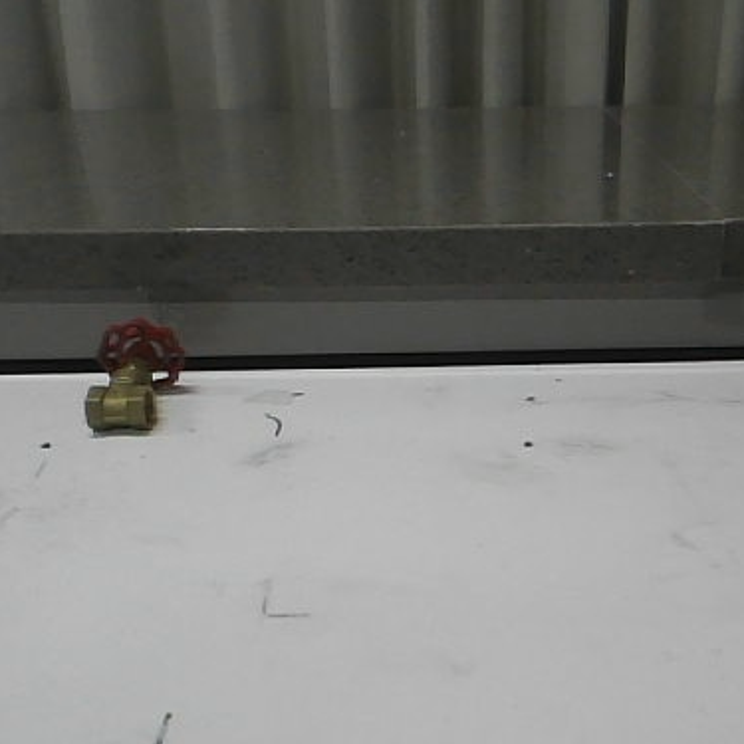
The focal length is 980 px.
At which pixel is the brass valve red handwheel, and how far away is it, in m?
(143, 360), 0.602 m
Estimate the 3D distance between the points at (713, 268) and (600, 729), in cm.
37.0
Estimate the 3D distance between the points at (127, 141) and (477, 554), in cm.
99.9
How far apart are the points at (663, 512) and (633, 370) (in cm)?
19.0
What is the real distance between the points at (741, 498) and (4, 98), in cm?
111.4
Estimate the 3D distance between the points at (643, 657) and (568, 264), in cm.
31.8
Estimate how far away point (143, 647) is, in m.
0.39
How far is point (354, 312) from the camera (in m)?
0.66
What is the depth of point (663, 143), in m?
1.28
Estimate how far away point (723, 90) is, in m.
1.20
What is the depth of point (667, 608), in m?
0.41
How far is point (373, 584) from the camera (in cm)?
42.6
